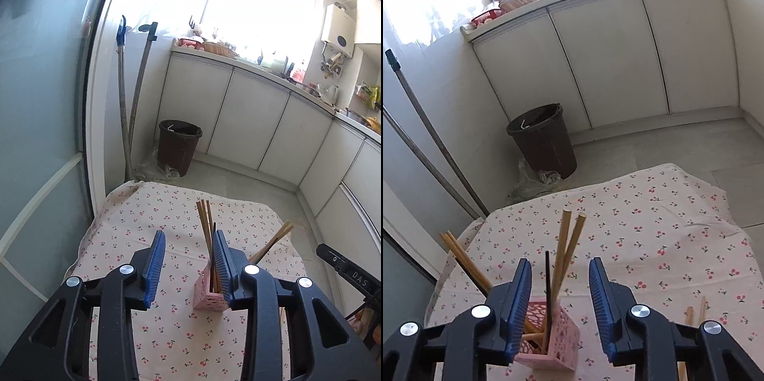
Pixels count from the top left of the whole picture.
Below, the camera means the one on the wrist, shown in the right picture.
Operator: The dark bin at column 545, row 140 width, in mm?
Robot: approx. 220 millimetres
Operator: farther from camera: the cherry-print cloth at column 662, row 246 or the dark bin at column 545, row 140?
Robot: the dark bin
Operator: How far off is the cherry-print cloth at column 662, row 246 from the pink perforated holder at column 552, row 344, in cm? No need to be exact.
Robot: approx. 24 centimetres
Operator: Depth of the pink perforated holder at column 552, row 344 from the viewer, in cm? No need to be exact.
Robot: approx. 22 centimetres
